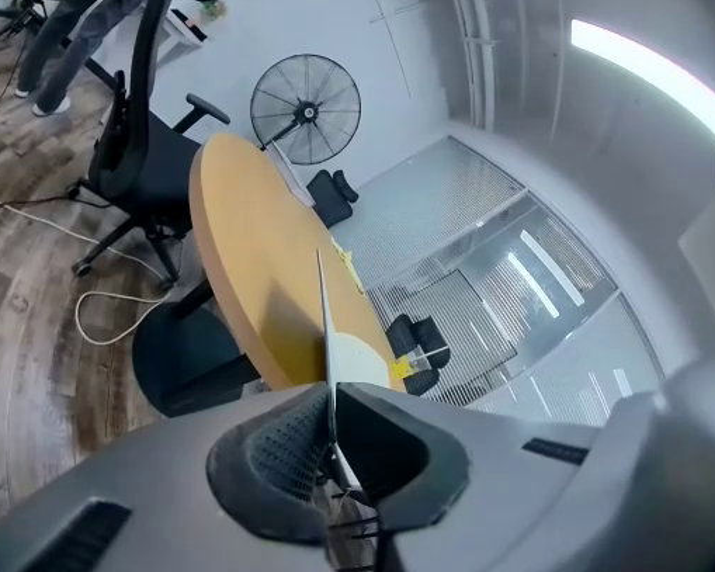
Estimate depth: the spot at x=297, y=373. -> 19.9 cm or so.
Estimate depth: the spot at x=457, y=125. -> 204.9 cm or so.
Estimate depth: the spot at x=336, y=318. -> 42.5 cm or so.
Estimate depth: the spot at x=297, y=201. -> 70.1 cm or so.
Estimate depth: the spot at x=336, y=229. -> 205.3 cm or so.
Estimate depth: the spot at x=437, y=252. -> 166.3 cm or so.
